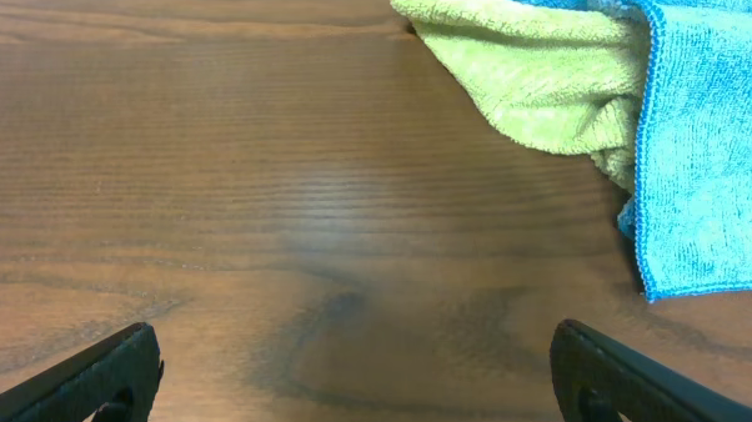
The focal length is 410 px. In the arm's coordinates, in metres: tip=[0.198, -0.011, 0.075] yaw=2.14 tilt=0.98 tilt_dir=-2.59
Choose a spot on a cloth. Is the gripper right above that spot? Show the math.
Cloth: at (547, 64)
Where the gripper would land: (344, 396)
Offset right in the picture ≈ 0.105 m
Offset up in the picture ≈ 0.155 m
Picture right, in the arm's axes = (cos(yaw), sin(yaw)) = (cos(2.14), sin(2.14)) = (-0.539, 0.842)
Picture up, in the arm's axes = (-sin(yaw), cos(yaw)) = (-0.842, -0.539)
Move = offset right × picture right + offset up × picture up = 0.105 × (-0.539, 0.842) + 0.155 × (-0.842, -0.539) = (-0.187, 0.005) m
New position = tip + move = (0.198, -0.011) + (-0.187, 0.005) = (0.011, -0.006) m
Distance to move = √((-0.187)² + 0.005²) = 0.187 m
Lined up (within 0.02 m)? 0.187 ≥ 0.02, so no
